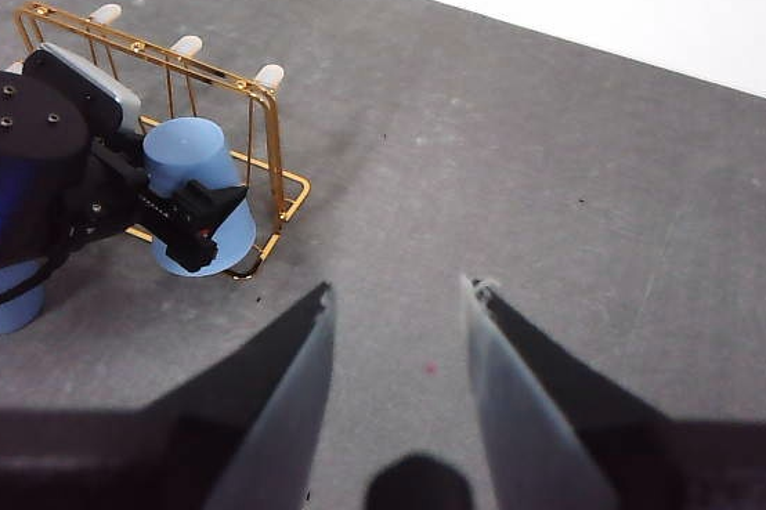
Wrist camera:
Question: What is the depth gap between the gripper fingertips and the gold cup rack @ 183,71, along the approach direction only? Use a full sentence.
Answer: Measured along the approach axis, the fingertips are short of the gold cup rack @ 183,71 by 13.6 in.

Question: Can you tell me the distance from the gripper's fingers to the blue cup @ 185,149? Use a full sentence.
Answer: The gap between the jaw tips and the blue cup @ 185,149 is about 13.3 in.

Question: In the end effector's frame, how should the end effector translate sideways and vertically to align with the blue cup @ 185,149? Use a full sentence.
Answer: To center the blue cup @ 185,149 on the tool axis, the gripper moves 6.0 in left and 2.6 in down.

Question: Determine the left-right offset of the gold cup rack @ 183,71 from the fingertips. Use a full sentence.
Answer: The TCP must translate sideways to align with the gold cup rack @ 183,71, by 6.6 in left.

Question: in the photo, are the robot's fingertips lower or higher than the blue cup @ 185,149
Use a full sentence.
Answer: The robot's fingertips are lower in the photo.

